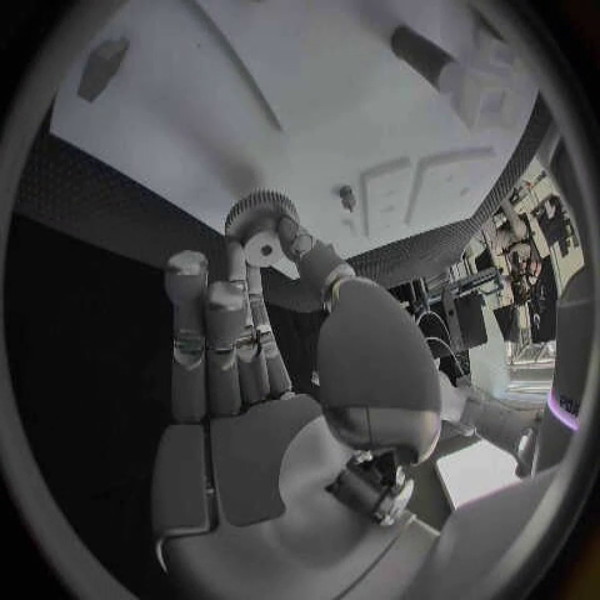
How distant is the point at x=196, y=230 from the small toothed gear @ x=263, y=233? 11 centimetres
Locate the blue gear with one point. Not in frame
